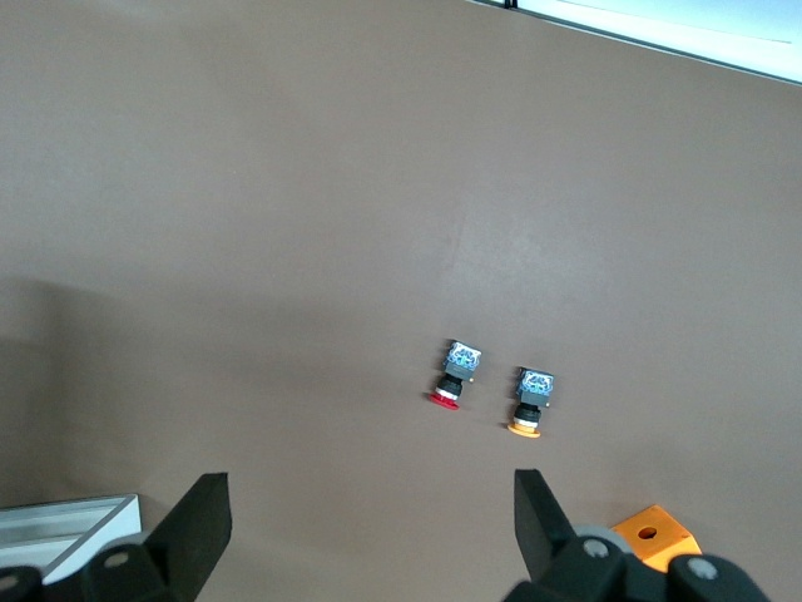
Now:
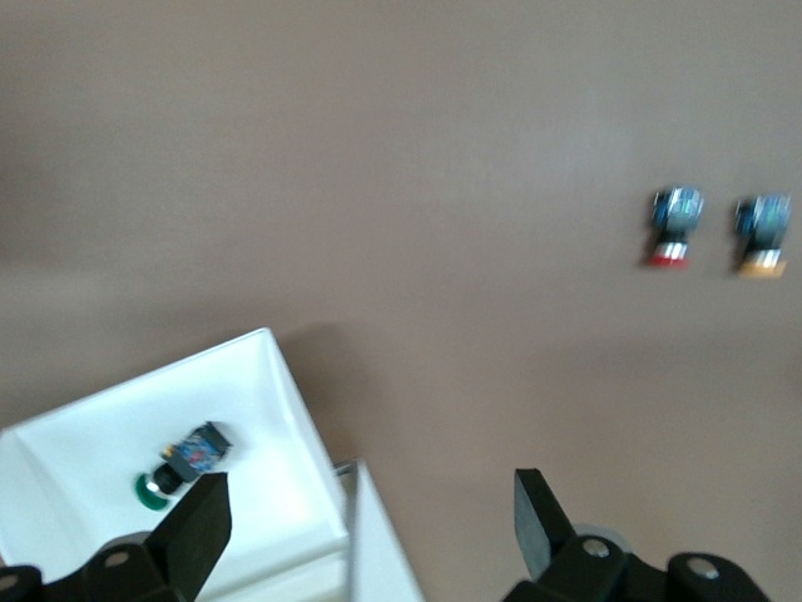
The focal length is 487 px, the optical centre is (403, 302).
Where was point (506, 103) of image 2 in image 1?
[342, 232]
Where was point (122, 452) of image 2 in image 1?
out of view
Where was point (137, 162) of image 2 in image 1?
[30, 192]
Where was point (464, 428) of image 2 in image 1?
[237, 492]
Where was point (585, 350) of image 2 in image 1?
[359, 456]
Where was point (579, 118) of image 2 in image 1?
[399, 261]
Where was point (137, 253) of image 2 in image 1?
[5, 263]
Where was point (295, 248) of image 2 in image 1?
[136, 297]
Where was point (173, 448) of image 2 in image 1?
out of view
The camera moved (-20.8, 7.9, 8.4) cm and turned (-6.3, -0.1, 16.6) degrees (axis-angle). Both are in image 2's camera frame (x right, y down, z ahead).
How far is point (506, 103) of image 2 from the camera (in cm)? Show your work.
Match in image 1: (342, 232)
Lens distortion: small
Without the rotation = (342, 232) rotated by (6.3, 0.1, -16.6) degrees = (316, 198)
Disparity in x = 316 - 506 = -190 px
Pixels from centre = 316 - 403 = -87 px
Depth = (focal length * move right - pixels from centre * move ahead) / disparity = (487 * (-20.8) - (-87) * 8.4) / (-190) = (-10129.6 - (-730.8)) / (-190) = -9398.8 / (-190) = 49.5 cm
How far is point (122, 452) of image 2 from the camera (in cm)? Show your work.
Match in image 1: out of view, so can't triangulate
Depth: about 44.1 cm
